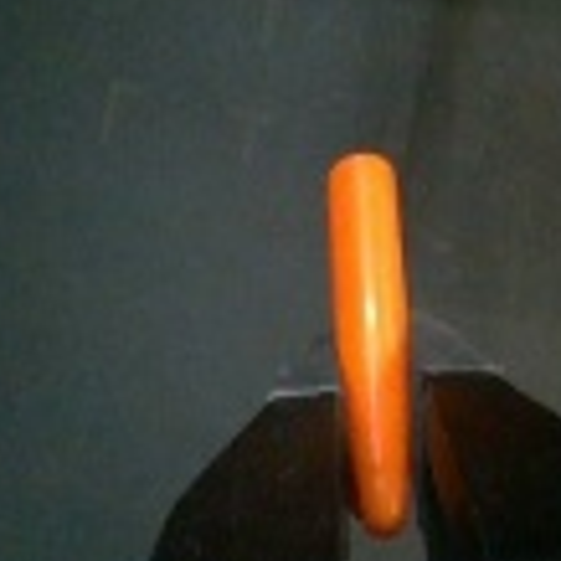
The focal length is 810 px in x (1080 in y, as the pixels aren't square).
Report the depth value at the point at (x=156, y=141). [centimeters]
Roughly 28.3 centimeters from the viewpoint.
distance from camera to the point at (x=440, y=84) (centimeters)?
28.1 centimeters.
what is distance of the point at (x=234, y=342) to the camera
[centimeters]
About 26.7 centimeters.
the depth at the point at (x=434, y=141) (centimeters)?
About 27.6 centimeters from the camera.
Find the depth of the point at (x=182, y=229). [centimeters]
It's roughly 27.6 centimeters from the lens.
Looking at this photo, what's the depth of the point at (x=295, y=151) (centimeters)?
I'd say 27.9 centimeters.
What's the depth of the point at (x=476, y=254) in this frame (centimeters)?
Depth: 26.7 centimeters.
